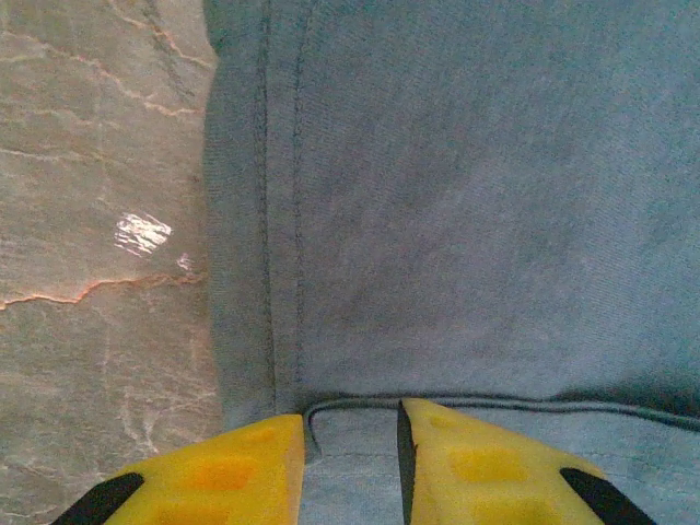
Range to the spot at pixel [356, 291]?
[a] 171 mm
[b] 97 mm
b
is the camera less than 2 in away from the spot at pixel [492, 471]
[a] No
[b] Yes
a
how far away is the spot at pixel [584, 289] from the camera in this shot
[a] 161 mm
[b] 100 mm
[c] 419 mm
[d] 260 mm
b
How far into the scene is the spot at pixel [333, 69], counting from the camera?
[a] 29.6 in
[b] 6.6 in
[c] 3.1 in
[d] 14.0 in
c
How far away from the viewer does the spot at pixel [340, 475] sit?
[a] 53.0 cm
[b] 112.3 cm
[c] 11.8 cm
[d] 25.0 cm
c
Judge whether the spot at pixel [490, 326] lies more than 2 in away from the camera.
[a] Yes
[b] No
a
